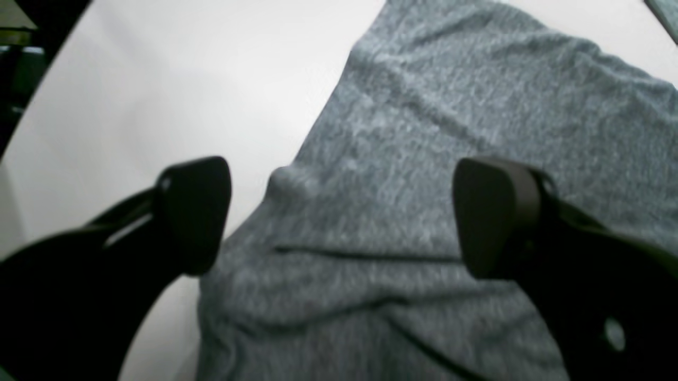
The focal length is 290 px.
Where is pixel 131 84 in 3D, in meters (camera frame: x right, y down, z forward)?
(-0.177, -0.090, 0.236)

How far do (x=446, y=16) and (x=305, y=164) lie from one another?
18.7 cm

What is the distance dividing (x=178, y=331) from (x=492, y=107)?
0.279m

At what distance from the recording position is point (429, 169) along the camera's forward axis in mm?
215

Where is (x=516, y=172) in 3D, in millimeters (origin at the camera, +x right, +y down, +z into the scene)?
(40, -5, 67)

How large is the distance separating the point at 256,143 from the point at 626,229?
0.917ft

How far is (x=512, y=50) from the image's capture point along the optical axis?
0.247 meters

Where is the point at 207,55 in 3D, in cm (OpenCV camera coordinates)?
(-11.7, -11.8, 24.5)

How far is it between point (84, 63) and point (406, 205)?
29.6 centimetres

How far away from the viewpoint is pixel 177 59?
24.4cm

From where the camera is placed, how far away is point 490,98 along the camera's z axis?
233 millimetres

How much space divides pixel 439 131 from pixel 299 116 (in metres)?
0.111

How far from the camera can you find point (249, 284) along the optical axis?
7.48 inches

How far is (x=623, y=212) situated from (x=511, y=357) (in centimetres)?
13.8

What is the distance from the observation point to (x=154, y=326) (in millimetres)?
184

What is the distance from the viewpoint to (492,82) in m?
0.238

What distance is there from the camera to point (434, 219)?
20.4 centimetres

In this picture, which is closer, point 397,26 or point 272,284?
point 272,284

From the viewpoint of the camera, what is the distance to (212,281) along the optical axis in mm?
191
